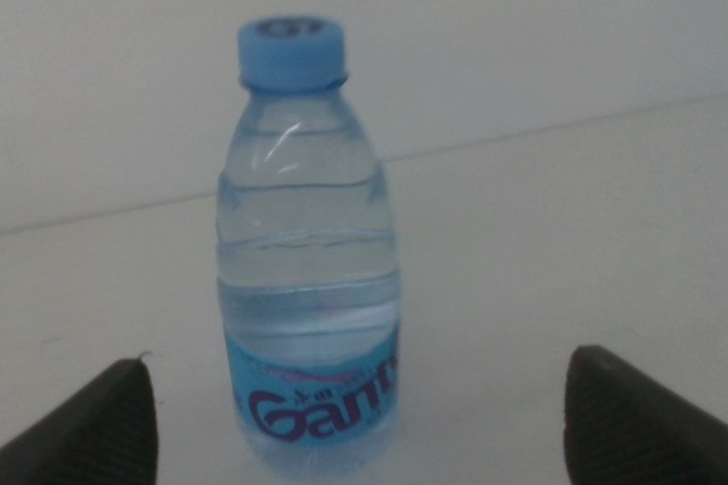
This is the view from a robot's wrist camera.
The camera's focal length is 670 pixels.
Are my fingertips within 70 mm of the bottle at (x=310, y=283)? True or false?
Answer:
False.
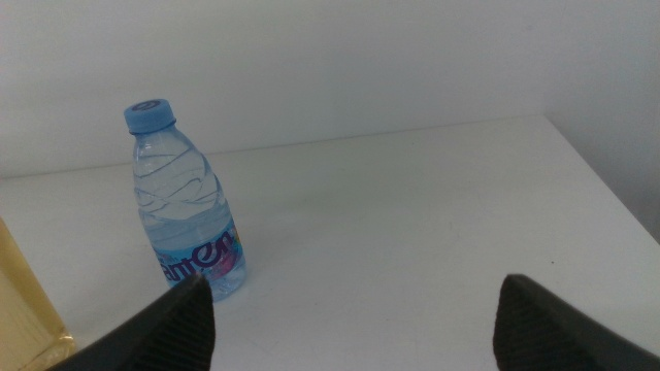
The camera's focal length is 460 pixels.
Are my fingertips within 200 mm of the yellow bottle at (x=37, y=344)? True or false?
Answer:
False.
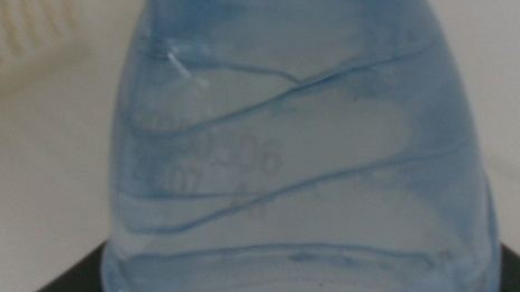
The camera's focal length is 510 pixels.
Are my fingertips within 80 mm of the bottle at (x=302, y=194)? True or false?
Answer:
False.
